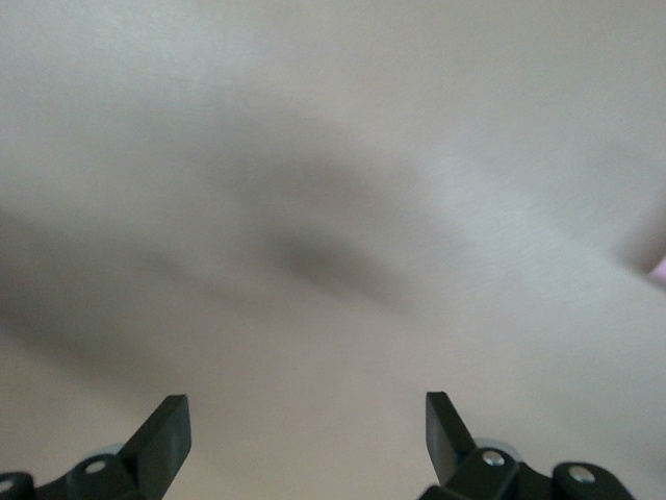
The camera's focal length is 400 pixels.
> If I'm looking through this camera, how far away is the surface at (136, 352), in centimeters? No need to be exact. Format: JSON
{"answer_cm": 33}
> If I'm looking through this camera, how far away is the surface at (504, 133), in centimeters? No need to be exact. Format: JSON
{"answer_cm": 26}
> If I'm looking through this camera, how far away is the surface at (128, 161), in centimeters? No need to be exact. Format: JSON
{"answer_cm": 30}
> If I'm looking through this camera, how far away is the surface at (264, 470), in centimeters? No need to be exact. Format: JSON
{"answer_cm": 33}
